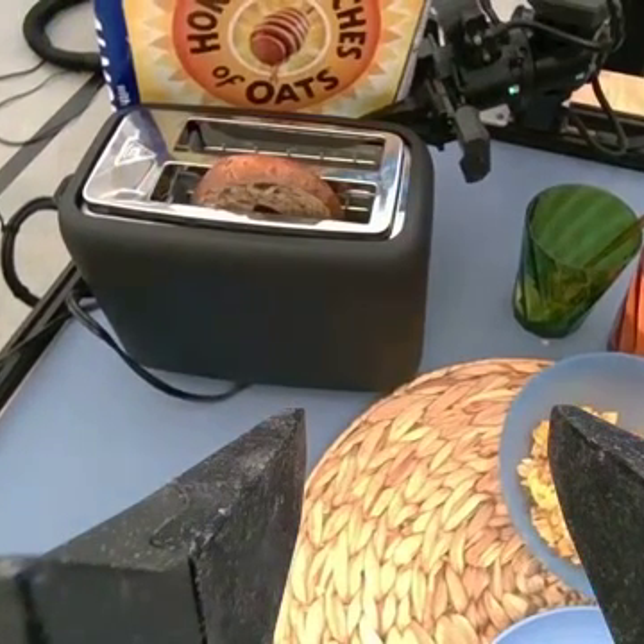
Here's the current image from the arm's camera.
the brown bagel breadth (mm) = 32
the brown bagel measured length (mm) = 79
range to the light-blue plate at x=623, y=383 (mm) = 427
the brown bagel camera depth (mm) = 337
